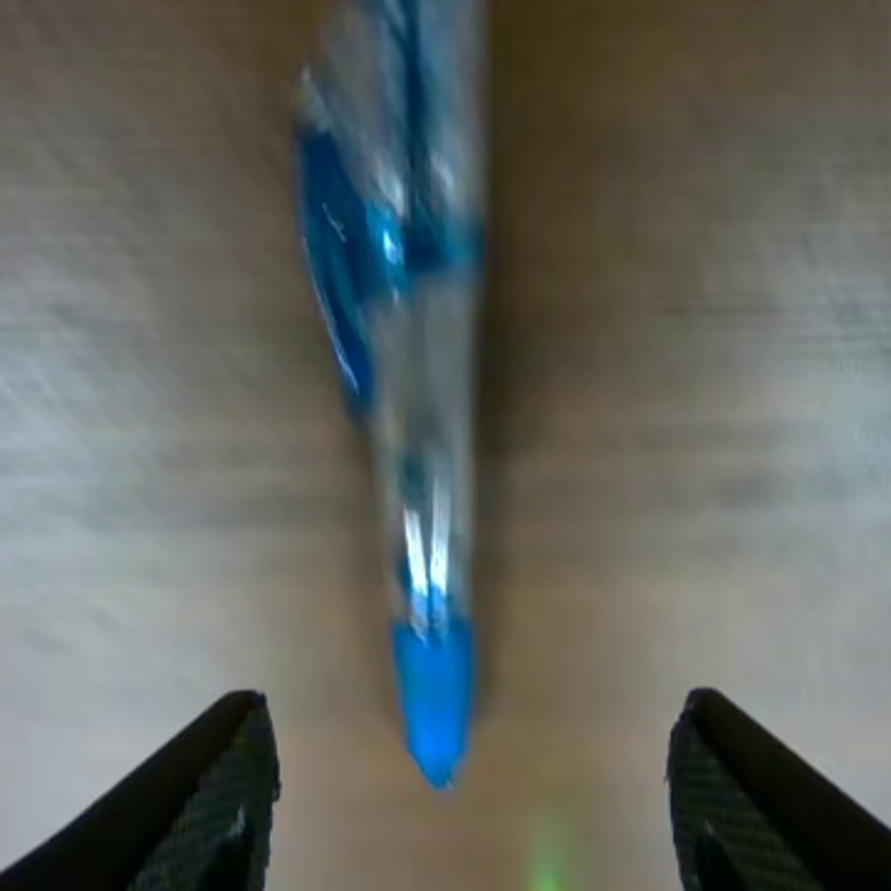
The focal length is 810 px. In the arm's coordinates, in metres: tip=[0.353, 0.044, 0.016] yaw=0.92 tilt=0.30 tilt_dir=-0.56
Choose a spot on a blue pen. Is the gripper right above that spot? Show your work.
Blue pen: pixel (389, 132)
Going straight down, the gripper lands at: (476, 602)
Error right in the image ≈ -0.007 m
Error up in the image ≈ 0.064 m
Image right, in the arm's axes = (cos(yaw), sin(yaw)) = (cos(0.92), sin(0.92)) = (0.606, 0.796)
Image up, in the arm's axes = (-sin(yaw), cos(yaw)) = (-0.796, 0.606)
Move = error right * image right + error up * image up = -0.007 * (0.606, 0.796) + 0.064 * (-0.796, 0.606) = (-0.055, 0.033) m
Goal = tip + move = (0.353, 0.044) + (-0.055, 0.033) = (0.298, 0.077) m
Length of the move = sqrt((-0.055)^2 + 0.033^2) = 0.064 m
Lined up (within 0.02 m)? 0.064 >= 0.02, so no
